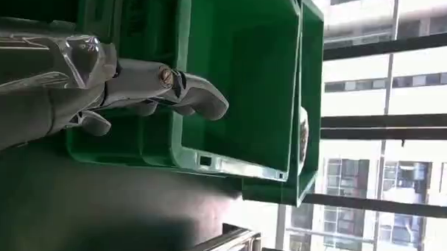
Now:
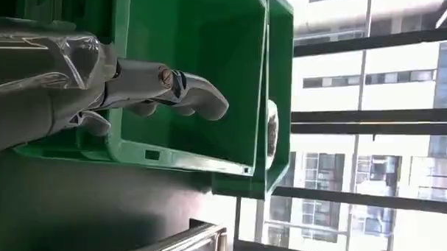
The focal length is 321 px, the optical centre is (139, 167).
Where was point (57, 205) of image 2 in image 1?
[105, 208]
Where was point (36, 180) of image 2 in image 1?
[88, 184]
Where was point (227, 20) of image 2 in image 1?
[260, 28]
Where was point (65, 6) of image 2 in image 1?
[124, 22]
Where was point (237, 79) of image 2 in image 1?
[270, 85]
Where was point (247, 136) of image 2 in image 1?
[280, 142]
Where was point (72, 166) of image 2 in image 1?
[118, 171]
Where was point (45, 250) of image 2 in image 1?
out of view
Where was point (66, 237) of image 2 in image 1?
[112, 239]
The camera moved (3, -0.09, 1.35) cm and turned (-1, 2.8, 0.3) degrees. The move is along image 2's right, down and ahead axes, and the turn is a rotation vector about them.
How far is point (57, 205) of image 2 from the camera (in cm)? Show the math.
In image 1: (105, 208)
Lens distortion: small
Without the rotation = (105, 208) rotated by (1, -2.8, -0.3) degrees = (89, 203)
Disparity in x = 89 - 57 = 32 px
Pixels from centre = 89 - 139 = -50 px
Depth = (focal length * move right - pixels from centre * move ahead) / disparity = (321 * 3 - (-50) * 1.35) / 32 = (963 - (-67.5)) / 32 = 1030.5 / 32 = 32.2 cm
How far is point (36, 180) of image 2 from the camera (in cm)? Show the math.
In image 1: (88, 184)
Lens distortion: small
Without the rotation = (88, 184) rotated by (1, -2.8, -0.3) degrees = (72, 179)
Disparity in x = 72 - 36 = 36 px
Pixels from centre = 72 - 139 = -67 px
Depth = (focal length * move right - pixels from centre * move ahead) / disparity = (321 * 3 - (-67) * 1.35) / 36 = (963 - (-90.45)) / 36 = 1053.45 / 36 = 29.3 cm
